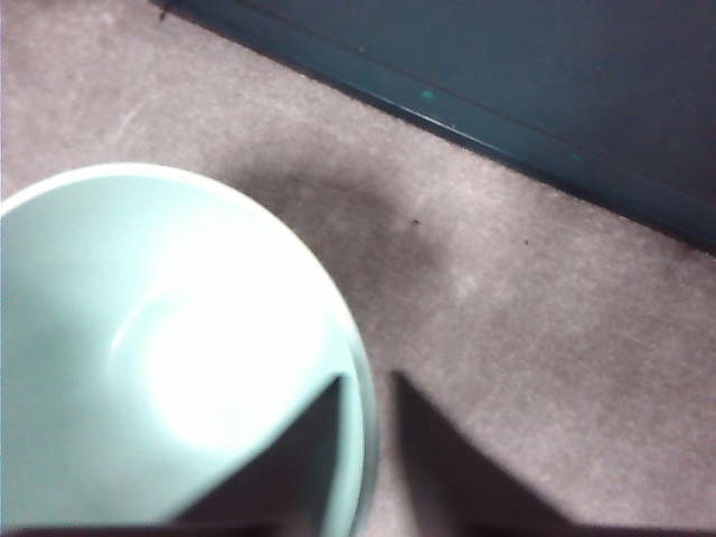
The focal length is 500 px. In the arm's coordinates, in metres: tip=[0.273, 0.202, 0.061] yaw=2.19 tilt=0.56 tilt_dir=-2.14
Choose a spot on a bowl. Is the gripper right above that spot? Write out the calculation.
Bowl: at (134, 337)
Where the gripper would land: (371, 388)
Error right in the picture ≈ -0.083 m
Error up in the picture ≈ 0.011 m
Picture right, in the arm's axes = (cos(yaw), sin(yaw)) = (cos(2.19), sin(2.19)) = (-0.580, 0.814)
Picture up, in the arm's axes = (-sin(yaw), cos(yaw)) = (-0.814, -0.580)
Move = error right × picture right + error up × picture up = -0.083 × (-0.580, 0.814) + 0.011 × (-0.814, -0.580) = (0.039, -0.074) m
Target = tip + move = (0.273, 0.202) + (0.039, -0.074) = (0.312, 0.128) m
Distance to move = √(0.039² + (-0.074)²) = 0.084 m
Lined up (within 0.02 m)? 0.084 ≥ 0.02, so no
